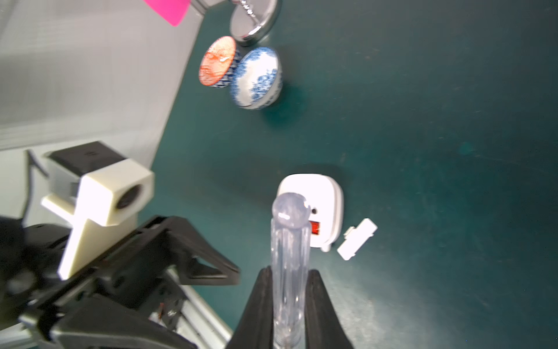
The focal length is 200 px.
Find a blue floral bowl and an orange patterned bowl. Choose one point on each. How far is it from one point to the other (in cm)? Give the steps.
Blue floral bowl: pixel (256, 84), depth ≈ 39.0 cm
Orange patterned bowl: pixel (221, 58), depth ≈ 45.0 cm
Gap across the image ≈ 11.9 cm
Depth gap = 45.0 - 39.0 = 6.0 cm
Straight-line distance = √(gap across the image² + depth gap²) = √(11.9² + 6.0²) = 13.3 cm
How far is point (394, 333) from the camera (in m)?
0.219
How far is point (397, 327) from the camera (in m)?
0.219
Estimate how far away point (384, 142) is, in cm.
27.6
